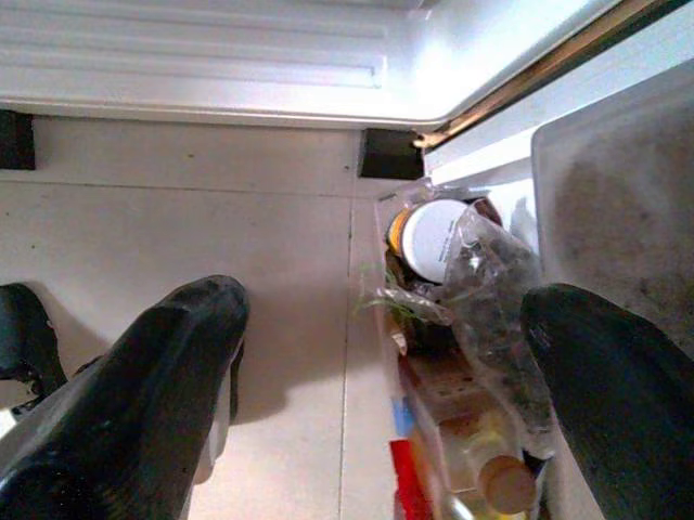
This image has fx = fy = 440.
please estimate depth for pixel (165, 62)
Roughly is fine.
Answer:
48 centimeters
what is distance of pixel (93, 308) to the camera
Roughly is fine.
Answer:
60 centimeters
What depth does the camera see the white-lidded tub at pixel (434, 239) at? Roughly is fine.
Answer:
36 centimeters
